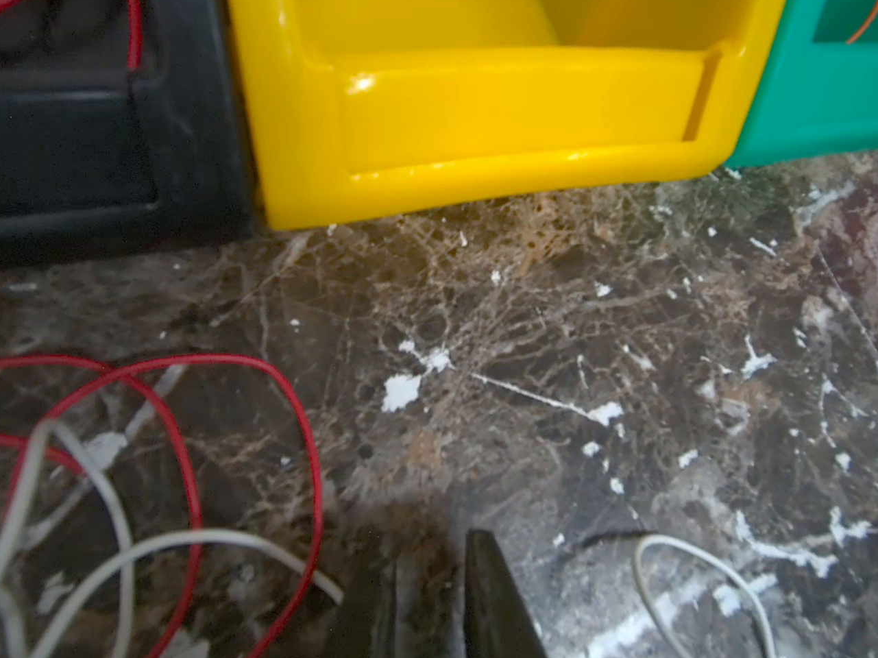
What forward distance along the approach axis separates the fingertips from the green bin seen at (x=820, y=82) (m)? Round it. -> 0.07
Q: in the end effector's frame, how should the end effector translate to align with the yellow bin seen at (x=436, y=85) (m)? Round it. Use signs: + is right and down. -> (0.00, -0.08)
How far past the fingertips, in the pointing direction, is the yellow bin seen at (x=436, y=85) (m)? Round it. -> 0.03
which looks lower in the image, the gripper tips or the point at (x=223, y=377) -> the gripper tips
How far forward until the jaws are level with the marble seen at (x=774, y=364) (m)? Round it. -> 0.06
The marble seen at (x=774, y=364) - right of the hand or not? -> yes
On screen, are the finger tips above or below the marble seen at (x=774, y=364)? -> below
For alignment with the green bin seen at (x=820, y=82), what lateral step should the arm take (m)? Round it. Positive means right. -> 0.10
